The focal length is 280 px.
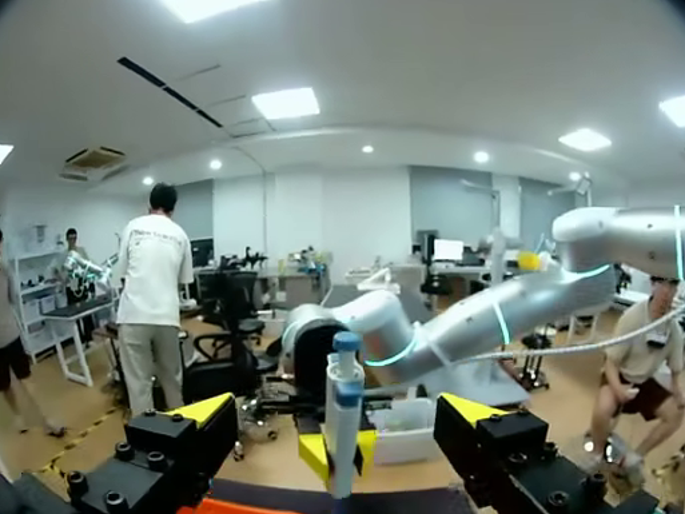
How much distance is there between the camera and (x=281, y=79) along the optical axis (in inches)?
82.26

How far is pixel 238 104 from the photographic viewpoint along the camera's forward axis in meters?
2.447

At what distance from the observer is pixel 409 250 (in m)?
5.019

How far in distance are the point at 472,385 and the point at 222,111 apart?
3458 mm

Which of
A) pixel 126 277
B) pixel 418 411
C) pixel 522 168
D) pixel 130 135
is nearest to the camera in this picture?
pixel 126 277

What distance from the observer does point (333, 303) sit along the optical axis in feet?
6.315

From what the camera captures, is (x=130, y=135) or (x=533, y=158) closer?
(x=130, y=135)

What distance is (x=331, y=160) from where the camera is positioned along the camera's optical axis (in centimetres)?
462.5

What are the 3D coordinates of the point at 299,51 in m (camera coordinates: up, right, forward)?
(1.550, -0.295, 1.688)

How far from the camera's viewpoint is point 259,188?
5050 mm

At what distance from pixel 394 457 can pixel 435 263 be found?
398.6cm

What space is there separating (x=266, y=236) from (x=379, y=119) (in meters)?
2.987

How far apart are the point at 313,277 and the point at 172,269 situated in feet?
7.482

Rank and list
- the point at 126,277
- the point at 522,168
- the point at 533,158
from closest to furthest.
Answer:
the point at 126,277, the point at 533,158, the point at 522,168

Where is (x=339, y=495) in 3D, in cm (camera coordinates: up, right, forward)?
(-19.2, -0.1, 17.0)

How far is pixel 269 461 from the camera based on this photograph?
4.210ft

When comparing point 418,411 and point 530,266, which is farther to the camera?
point 530,266

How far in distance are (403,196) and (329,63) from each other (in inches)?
130.03

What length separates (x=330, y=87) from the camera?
2.334 m

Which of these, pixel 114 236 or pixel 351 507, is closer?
pixel 351 507

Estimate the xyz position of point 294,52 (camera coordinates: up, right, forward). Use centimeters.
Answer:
(154.9, -33.6, 169.8)

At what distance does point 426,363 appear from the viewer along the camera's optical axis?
42.0 cm

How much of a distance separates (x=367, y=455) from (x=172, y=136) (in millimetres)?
3752
